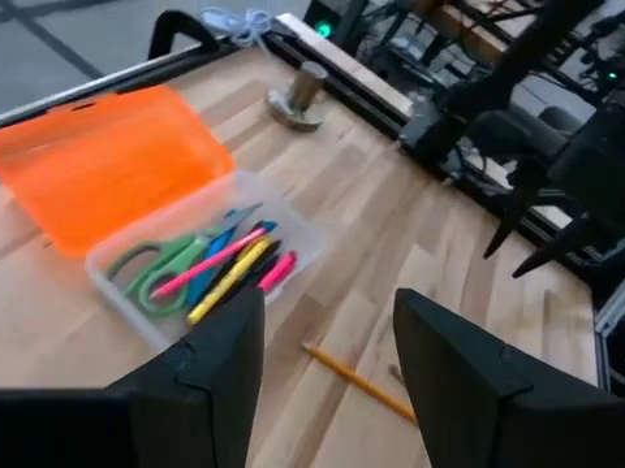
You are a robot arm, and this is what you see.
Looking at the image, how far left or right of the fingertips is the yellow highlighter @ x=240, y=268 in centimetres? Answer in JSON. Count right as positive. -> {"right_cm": -6.7}
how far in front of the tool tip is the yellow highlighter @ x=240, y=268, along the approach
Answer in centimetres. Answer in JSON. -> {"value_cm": 28.5}
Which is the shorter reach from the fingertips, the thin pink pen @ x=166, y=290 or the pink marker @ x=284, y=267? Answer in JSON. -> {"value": "thin pink pen"}
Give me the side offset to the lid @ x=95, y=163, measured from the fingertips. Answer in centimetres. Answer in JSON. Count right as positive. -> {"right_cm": -21.6}
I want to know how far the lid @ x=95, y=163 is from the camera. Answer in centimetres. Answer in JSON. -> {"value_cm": 42.8}
